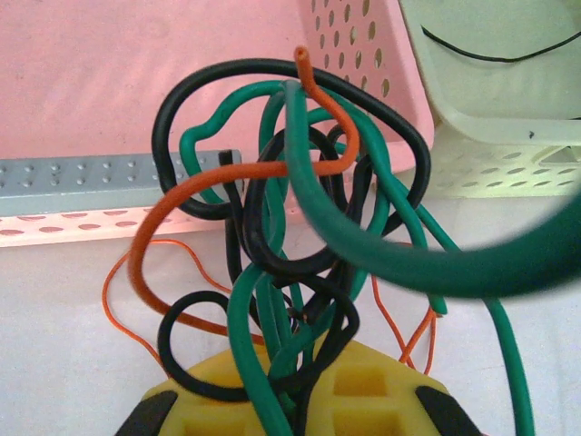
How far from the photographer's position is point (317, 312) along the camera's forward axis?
6.2 cm

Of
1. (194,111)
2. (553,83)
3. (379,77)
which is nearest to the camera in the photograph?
(379,77)

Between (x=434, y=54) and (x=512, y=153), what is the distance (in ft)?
0.430

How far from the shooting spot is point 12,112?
0.183 meters

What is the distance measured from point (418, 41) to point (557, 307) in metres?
0.160

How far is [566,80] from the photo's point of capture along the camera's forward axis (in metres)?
0.253

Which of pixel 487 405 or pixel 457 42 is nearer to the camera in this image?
pixel 487 405

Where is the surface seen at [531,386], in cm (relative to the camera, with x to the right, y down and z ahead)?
(11.8, 8.3, 17.3)

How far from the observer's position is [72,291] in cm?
16.0

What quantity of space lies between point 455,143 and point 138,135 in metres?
0.155

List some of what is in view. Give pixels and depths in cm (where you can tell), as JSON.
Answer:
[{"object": "tangled cables", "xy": [300, 236]}, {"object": "pink basket", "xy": [109, 73], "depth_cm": 20.1}]

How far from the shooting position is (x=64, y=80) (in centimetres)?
19.6

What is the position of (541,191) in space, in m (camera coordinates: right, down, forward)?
(0.143, -0.015, 0.202)

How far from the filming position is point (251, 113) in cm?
20.4

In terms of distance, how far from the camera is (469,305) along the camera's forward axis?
0.603 ft

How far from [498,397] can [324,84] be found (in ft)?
0.581

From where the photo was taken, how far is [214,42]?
0.220m

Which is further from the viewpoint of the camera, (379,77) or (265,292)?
(379,77)
